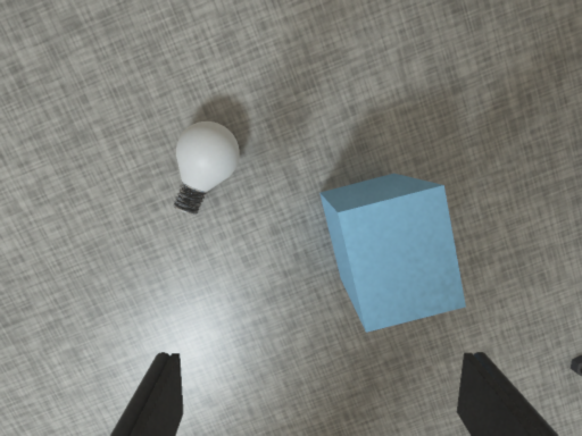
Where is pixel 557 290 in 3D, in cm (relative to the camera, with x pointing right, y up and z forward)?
(13.9, -3.8, 20.0)

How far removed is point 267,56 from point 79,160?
0.10 meters

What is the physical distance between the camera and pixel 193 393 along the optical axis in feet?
0.67

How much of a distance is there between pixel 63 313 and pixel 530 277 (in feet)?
0.79

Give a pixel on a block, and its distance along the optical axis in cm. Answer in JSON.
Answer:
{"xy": [395, 249], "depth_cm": 13.4}

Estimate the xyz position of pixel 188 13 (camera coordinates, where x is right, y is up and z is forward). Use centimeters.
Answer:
(-4.5, 9.1, 16.9)

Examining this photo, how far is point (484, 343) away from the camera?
205 mm

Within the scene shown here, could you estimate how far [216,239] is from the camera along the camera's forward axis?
18.9cm

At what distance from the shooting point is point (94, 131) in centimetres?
17.7

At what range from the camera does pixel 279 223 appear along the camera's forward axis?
0.618 ft

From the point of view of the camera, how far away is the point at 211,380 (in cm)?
20.3

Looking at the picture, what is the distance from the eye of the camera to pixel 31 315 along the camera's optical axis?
19.3 cm

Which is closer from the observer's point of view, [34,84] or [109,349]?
[34,84]

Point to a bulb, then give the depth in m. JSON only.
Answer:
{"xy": [204, 162], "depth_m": 0.156}

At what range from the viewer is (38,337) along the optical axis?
195 mm

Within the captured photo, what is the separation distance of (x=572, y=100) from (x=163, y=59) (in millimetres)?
192

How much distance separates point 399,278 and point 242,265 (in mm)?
84

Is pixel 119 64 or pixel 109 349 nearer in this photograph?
pixel 119 64
